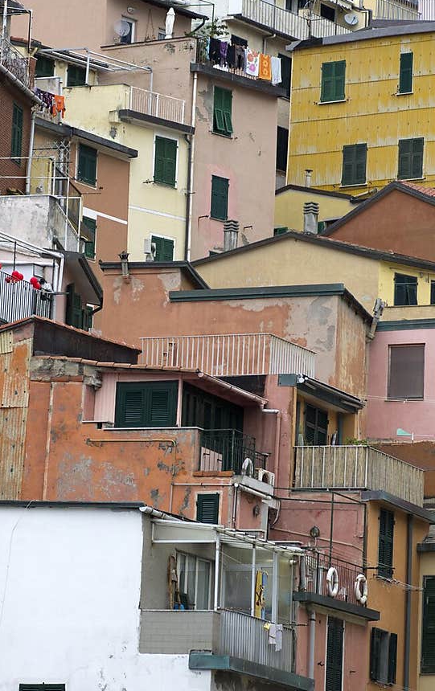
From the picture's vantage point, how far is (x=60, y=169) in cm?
6796

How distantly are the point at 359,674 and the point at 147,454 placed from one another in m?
6.49

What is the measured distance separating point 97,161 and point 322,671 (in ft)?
84.3

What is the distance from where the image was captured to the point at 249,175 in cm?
7648

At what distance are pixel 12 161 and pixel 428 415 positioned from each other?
13.7 m

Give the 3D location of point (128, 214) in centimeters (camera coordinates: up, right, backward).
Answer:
(394, -268, -7187)

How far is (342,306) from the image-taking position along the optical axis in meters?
57.4

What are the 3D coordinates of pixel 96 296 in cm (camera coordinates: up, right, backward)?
(123, -305, -6054)

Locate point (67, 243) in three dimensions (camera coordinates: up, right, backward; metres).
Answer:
(2.68, -3.91, -62.59)

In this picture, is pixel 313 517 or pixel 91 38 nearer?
pixel 313 517

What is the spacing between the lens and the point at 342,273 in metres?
66.0

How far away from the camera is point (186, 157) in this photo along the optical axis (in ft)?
244

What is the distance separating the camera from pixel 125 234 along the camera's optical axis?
2815 inches

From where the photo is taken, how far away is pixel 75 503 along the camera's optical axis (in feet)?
148

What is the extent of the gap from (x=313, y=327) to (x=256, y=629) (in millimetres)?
11957

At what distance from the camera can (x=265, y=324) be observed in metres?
56.9

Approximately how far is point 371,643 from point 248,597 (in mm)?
5408

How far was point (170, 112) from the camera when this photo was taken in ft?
245

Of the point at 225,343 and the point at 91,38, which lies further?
the point at 91,38

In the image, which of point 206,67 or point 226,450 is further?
point 206,67

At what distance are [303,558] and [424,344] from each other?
1298 cm

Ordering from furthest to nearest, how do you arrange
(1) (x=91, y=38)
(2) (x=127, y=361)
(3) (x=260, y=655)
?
1. (1) (x=91, y=38)
2. (2) (x=127, y=361)
3. (3) (x=260, y=655)

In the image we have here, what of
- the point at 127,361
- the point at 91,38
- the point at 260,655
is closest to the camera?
the point at 260,655
